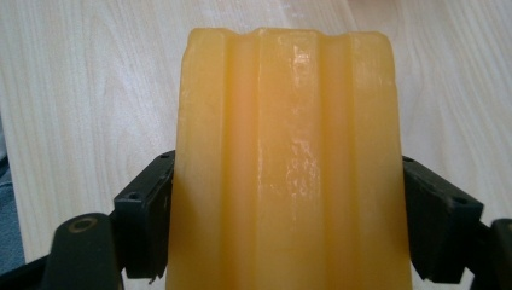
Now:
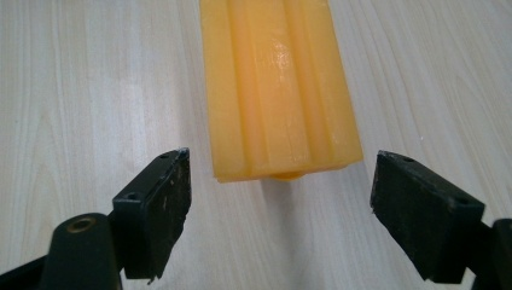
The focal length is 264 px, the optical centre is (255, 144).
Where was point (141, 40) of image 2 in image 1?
out of view
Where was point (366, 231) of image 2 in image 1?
[484, 59]
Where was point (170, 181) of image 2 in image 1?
on the gripper
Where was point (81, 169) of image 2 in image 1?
[143, 20]
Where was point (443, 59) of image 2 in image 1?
out of view
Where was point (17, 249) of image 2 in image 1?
[88, 108]
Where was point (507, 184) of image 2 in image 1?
out of view
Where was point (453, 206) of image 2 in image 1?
on the gripper
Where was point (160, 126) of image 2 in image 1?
out of view
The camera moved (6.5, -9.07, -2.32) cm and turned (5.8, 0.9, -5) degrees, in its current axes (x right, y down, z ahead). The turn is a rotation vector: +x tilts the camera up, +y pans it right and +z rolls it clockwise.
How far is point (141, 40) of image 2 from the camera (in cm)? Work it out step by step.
Match in image 1: out of view, so can't triangulate
Estimated depth ~ 23.3 cm
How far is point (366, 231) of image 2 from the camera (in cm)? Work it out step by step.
Match in image 1: (484, 59)
Lens distortion: small
Corrected for the turn = (484, 59) rotated by (-5.8, -0.9, 5) degrees = (477, 108)
Disparity in y = 108 - 231 = -123 px
Pixels from centre = 108 - 144 = -36 px
Depth = (focal length * move down - pixels from centre * move ahead) / disparity = (264 * (-9.07) - (-36) * (-2.32)) / (-123) = (-2394.48 - 83.52) / (-123) = -2478 / (-123) = 20.1 cm
